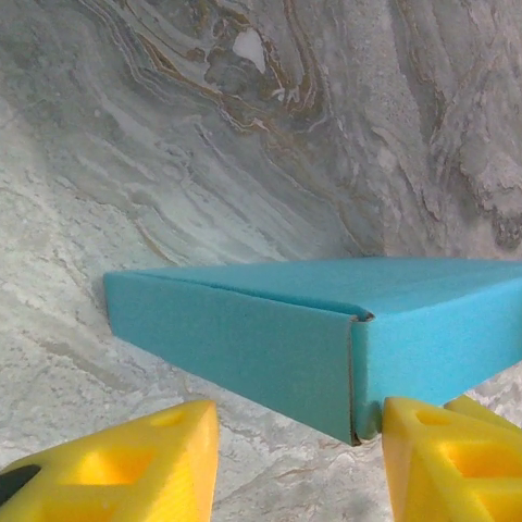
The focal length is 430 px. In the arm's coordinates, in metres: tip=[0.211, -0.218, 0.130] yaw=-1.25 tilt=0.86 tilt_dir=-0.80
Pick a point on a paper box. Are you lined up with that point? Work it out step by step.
Paper box: at (297, 337)
Spot straight below the gripper: (90, 325)
Error right in the picture ~ 0.004 m
Error up in the picture ~ 0.016 m (measured parallel to the ground, though from here the point appears below the landing spot)
Picture right, in the arm's axes = (cos(yaw), sin(yaw)) = (cos(-1.25), sin(-1.25)) = (0.315, -0.949)
Picture up, in the arm's axes = (-sin(yaw), cos(yaw)) = (0.949, 0.315)
Move = error right * picture right + error up * picture up = 0.004 * (0.315, -0.949) + 0.016 * (0.949, 0.315) = (0.016, 0.001) m
New position = tip + move = (0.211, -0.218) + (0.016, 0.001) = (0.227, -0.217) m
Length of the move = sqrt(0.016**2 + 0.001**2) = 0.016 m
Lined up (within 0.02 m)? 0.016 < 0.02, so yes
